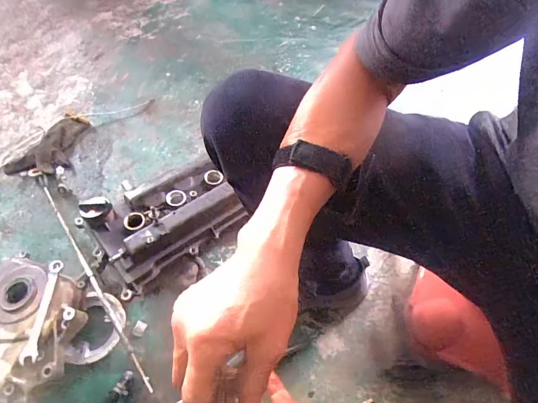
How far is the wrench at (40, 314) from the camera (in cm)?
60.3
